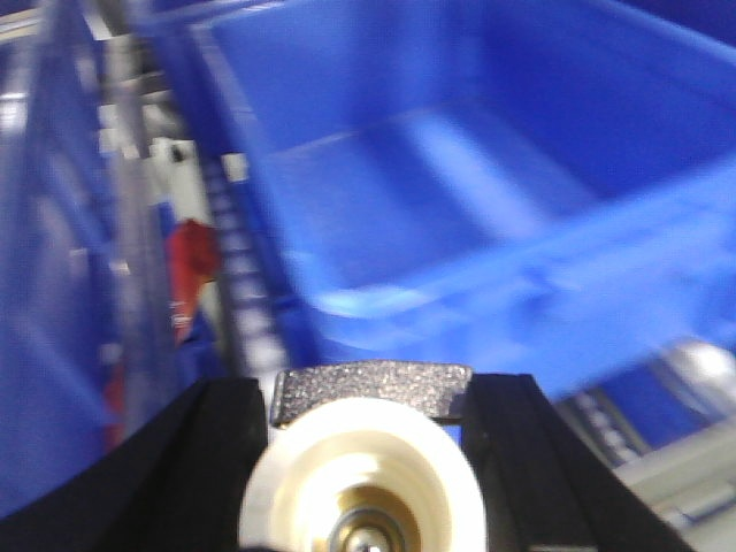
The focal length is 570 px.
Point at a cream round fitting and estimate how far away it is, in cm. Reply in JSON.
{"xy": [362, 489], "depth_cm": 10.2}
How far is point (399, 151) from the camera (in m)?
0.622
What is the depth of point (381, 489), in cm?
10.2
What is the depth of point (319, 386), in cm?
12.1
